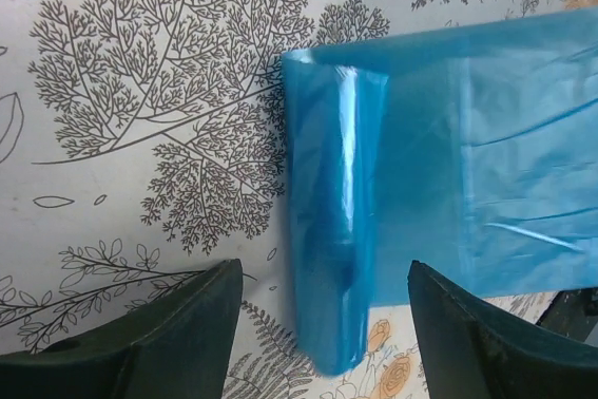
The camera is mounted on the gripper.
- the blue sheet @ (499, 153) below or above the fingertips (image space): above
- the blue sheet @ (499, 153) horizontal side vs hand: right
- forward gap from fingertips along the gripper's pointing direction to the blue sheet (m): 0.042
